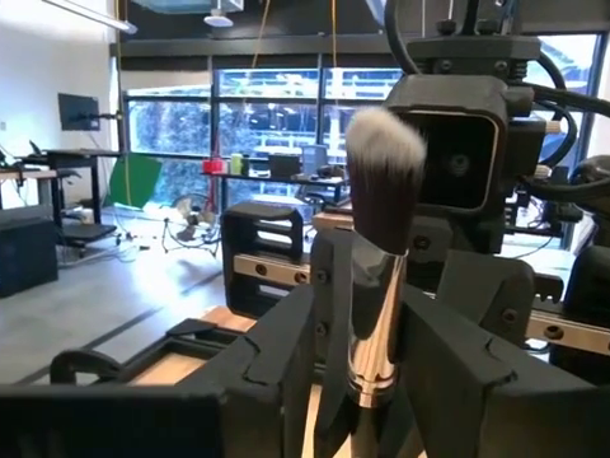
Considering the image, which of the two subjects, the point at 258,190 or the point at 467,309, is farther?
the point at 258,190

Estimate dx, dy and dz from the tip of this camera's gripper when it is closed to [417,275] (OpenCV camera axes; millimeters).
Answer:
(31, -1, 55)

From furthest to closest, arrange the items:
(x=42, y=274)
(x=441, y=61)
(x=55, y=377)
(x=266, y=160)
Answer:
(x=266, y=160) → (x=42, y=274) → (x=55, y=377) → (x=441, y=61)

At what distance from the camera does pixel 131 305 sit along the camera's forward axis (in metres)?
2.810

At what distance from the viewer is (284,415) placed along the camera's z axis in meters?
0.064

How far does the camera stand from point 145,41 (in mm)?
4875

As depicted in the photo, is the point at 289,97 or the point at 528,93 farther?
the point at 289,97

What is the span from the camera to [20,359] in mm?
2130

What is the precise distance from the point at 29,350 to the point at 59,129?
2.558 meters

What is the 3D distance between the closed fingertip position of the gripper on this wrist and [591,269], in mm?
86

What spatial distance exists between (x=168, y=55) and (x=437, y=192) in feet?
17.475

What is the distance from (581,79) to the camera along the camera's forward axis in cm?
353.9

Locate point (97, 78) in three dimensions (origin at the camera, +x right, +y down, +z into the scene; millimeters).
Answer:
(-2345, -1704, 4720)

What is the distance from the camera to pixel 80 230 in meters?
3.733

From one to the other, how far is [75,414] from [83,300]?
3.226 meters

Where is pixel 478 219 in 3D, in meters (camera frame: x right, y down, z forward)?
(0.070, -0.004, 0.163)

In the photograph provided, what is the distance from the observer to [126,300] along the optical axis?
2.877 meters

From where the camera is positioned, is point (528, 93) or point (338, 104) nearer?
point (528, 93)

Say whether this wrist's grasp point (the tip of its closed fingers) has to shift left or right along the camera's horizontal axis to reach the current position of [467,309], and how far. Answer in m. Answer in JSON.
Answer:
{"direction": "right", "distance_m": 0.038}

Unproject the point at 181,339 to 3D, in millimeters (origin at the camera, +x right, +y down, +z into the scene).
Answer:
(-193, 171, 646)

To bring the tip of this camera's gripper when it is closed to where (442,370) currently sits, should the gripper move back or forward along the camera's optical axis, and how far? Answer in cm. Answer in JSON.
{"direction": "back", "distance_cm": 3.5}

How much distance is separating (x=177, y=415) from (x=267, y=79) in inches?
188.72

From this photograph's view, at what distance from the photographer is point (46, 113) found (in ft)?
13.290

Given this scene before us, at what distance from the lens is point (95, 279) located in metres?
3.263

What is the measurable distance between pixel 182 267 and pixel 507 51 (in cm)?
362.5

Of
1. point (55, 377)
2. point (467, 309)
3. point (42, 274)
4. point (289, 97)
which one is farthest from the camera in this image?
point (289, 97)

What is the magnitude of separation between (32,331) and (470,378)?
9.525ft
